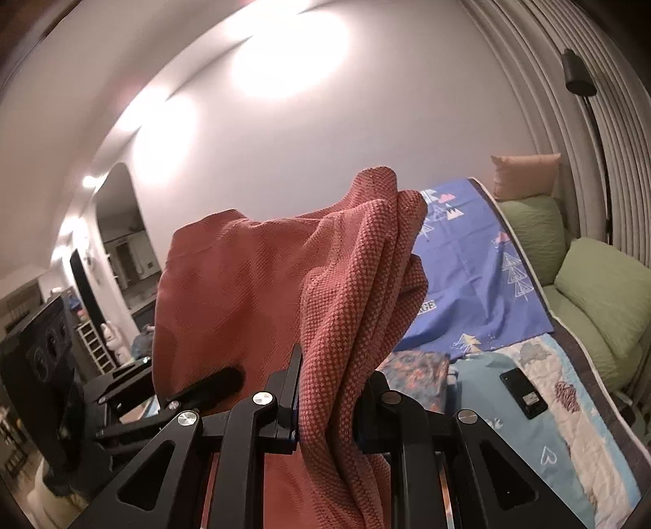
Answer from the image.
Question: Is the distance from the camera to the point at (x=538, y=252) smaller than the distance from the camera to the dark phone @ (x=522, y=392)?
a: No
b: Yes
Answer: a

Question: What is the depth value of the point at (x=316, y=463)?
a: 7.1 cm
b: 3.8 cm
c: 13.4 cm
Answer: a

Question: What's the depth of the point at (x=146, y=221) in this frame?
a: 99.6 cm
b: 59.3 cm
c: 167.2 cm
Answer: c

Question: The point at (x=318, y=162) — depth?
a: 124.5 cm
b: 86.6 cm
Answer: a

Question: What's the as-the-crow-flies distance from the dark phone @ (x=522, y=392) to the point at (x=212, y=389)?
a: 64.8 cm
b: 114.6 cm
Answer: a

Question: does the point at (x=212, y=389) sit closer to the lens than the point at (x=169, y=242) does
a: No
b: Yes
Answer: b

Question: Need depth of the point at (x=323, y=449) from the camera.
a: 1.9 cm
b: 3.7 cm
c: 7.2 cm
d: 13.8 cm
Answer: c

